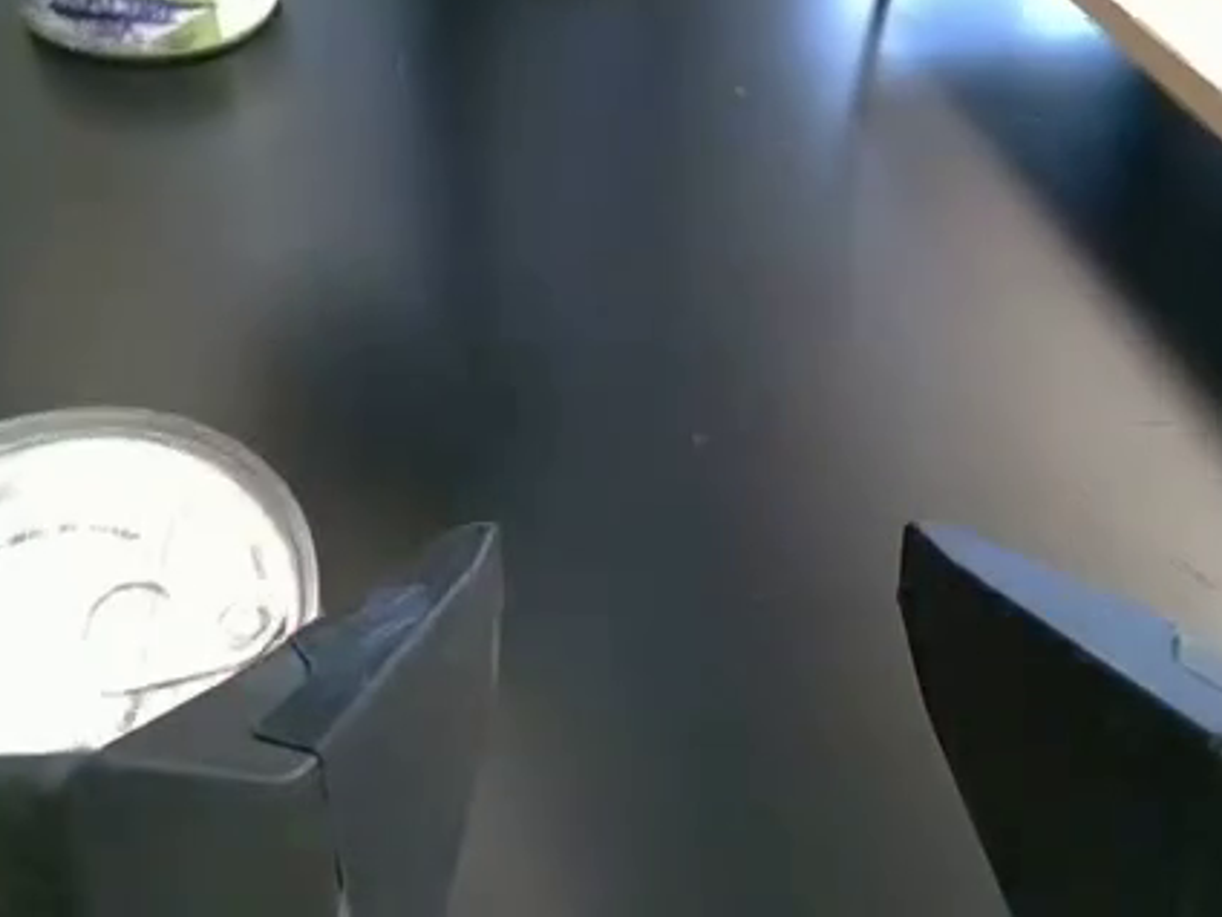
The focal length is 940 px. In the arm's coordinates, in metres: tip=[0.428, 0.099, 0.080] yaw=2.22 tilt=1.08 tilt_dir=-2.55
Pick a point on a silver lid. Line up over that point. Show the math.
Silver lid: pixel (4, 598)
Where the gripper would land: (630, 808)
Error right in the image ≈ -0.106 m
Error up in the image ≈ 0.018 m
Image right, in the arm's axes = (cos(yaw), sin(yaw)) = (cos(2.22), sin(2.22)) = (-0.605, 0.797)
Image up, in the arm's axes = (-sin(yaw), cos(yaw)) = (-0.797, -0.605)
Move = error right × image right + error up × image up = -0.106 × (-0.605, 0.797) + 0.018 × (-0.797, -0.605) = (0.050, -0.095) m
Target = tip + move = (0.428, 0.099) + (0.050, -0.095) = (0.478, 0.004) m
Distance to move = √(0.050² + (-0.095)²) = 0.107 m
Lined up before the move (within 0.02 m)? 0.107 ≥ 0.02, so no
